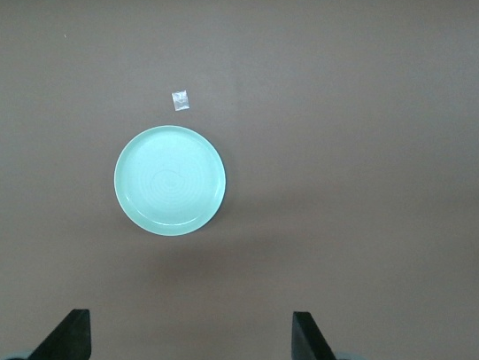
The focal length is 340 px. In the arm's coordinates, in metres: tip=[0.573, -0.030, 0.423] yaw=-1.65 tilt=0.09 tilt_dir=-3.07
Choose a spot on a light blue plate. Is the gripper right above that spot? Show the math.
Light blue plate: at (169, 168)
Where the gripper would land: (205, 182)
Error right in the image: about -0.059 m
Error up in the image: about 0.026 m
Image right, in the arm's axes = (cos(yaw), sin(yaw)) = (cos(-1.65), sin(-1.65)) = (-0.079, -0.997)
Image up, in the arm's axes = (-sin(yaw), cos(yaw)) = (0.997, -0.079)
Move = error right * image right + error up * image up = -0.059 * (-0.079, -0.997) + 0.026 * (0.997, -0.079) = (0.031, 0.057) m
Goal = tip + move = (0.573, -0.030) + (0.031, 0.057) = (0.604, 0.027) m
Length of the move = sqrt(0.031^2 + 0.057^2) = 0.065 m
Lined up (within 0.02 m)? 0.065 >= 0.02, so no
